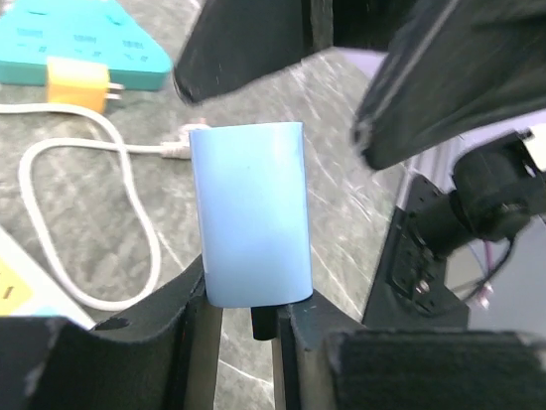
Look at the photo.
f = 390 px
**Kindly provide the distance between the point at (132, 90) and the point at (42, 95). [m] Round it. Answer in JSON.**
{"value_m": 0.08}

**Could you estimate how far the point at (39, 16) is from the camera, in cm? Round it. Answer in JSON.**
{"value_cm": 31}

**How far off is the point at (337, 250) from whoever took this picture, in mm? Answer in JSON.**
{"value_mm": 397}

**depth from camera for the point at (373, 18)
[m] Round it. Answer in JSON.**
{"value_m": 0.15}

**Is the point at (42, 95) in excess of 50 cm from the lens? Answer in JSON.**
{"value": false}

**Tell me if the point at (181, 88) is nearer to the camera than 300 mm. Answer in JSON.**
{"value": true}

